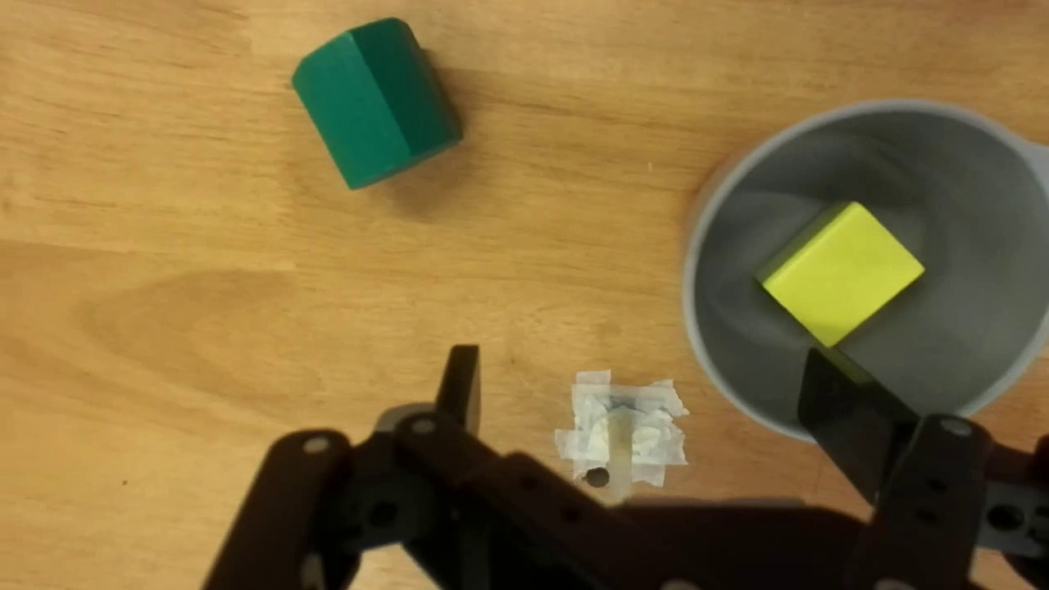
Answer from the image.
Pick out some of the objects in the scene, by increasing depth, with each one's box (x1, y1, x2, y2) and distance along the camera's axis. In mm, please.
1. green block: [292, 18, 462, 188], 169 mm
2. yellow block: [756, 202, 924, 347], 177 mm

